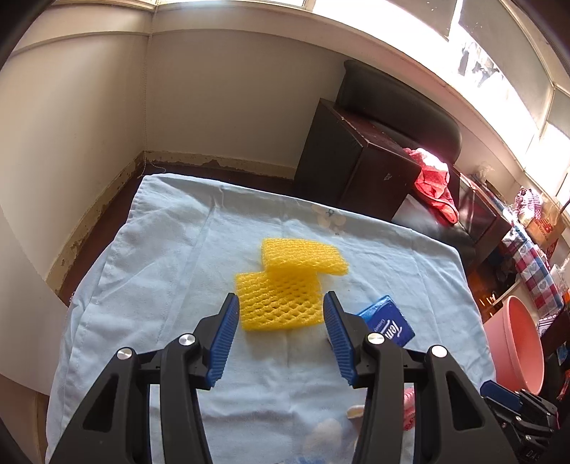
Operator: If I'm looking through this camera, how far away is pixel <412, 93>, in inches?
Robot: 32.5 in
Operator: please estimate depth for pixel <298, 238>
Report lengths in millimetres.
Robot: 257 mm
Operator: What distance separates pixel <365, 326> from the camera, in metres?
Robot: 0.085 m
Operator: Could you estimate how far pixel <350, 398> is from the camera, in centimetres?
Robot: 13.9 cm
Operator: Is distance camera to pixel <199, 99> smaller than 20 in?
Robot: no
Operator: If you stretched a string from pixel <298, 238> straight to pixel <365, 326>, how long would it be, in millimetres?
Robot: 176 mm
